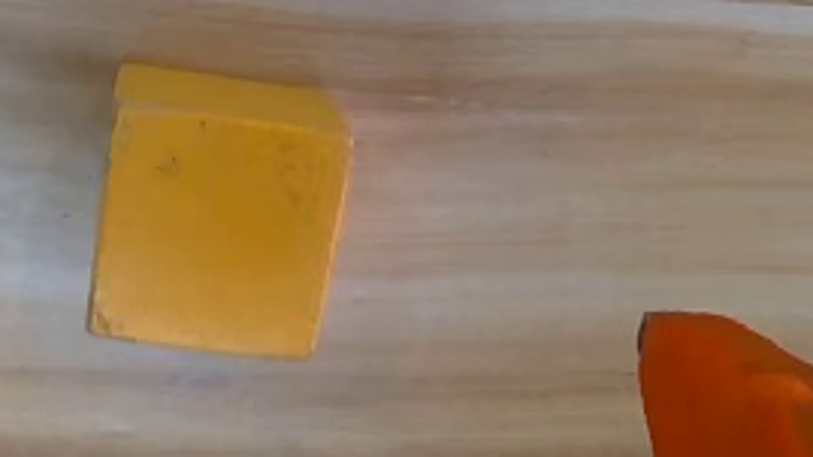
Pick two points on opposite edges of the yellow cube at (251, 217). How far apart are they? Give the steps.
Physical size ≈ 3.9 cm
Edge pixels: (102, 198), (338, 229)
Apparent size = √((338 - 102)² + (229 - 198)²) = 238 px
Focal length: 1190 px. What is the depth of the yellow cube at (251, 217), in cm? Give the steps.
Depth = focal length · physical size / apparent size = 1190 · 3.9 / 238 = 19.5 cm
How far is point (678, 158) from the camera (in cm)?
23.3
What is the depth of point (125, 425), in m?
0.247
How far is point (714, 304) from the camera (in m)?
0.244
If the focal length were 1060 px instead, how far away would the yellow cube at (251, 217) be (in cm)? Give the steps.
Depth = focal length · physical size / apparent size = 1060 · 3.9 / 238 = 17.4 cm
